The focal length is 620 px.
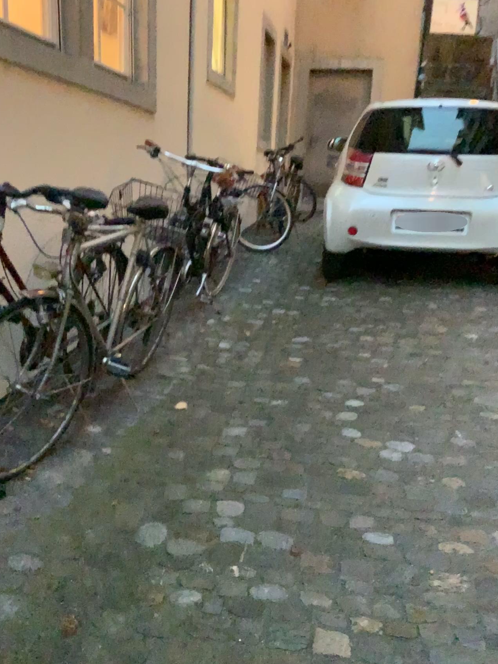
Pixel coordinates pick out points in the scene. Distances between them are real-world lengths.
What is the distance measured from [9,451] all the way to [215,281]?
2546 mm

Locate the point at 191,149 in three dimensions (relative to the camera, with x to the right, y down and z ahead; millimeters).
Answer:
(-445, -1418, 4852)

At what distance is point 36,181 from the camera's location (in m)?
2.68

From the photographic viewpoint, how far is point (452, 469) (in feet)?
7.66

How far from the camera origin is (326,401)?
2.92 m

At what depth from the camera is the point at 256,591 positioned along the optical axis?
1699 millimetres

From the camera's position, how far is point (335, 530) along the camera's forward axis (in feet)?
6.50

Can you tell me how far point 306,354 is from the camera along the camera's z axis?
353 cm

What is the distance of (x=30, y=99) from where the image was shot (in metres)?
2.62

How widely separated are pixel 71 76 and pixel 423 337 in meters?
2.46

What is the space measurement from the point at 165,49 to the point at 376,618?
3.86 meters

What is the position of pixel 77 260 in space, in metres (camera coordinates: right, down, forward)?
(-0.74, -0.31, 2.67)

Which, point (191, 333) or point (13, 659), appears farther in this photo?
point (191, 333)

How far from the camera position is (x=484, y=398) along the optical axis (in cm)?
295

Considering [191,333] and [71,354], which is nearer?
[71,354]

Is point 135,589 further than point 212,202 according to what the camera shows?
No

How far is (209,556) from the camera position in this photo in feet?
6.05

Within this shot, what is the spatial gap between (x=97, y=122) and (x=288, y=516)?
2.32 m

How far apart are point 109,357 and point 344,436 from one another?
102 centimetres

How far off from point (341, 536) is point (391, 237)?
3.33m

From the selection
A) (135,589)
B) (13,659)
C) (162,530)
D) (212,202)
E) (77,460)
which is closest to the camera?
(13,659)

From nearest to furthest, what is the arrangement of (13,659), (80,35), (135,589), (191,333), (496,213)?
(13,659) < (135,589) < (80,35) < (191,333) < (496,213)

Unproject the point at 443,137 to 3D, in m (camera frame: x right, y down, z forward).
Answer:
(1.50, -1.49, 4.82)
